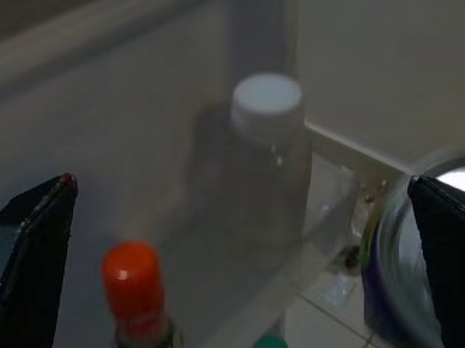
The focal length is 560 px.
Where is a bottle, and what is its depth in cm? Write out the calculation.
Position in the image: (270, 153)
Opposite edges: (227, 155), (309, 163)
Apparent span = √((309 - 227)² + (163 - 155)²) = 82 px
True span ≈ 4.6 cm
Distance = focal length · true span / apparent span = 560 · 4.6 / 82 = 31.4 cm
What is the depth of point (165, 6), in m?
0.277
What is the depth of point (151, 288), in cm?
25.8
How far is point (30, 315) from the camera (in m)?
0.081
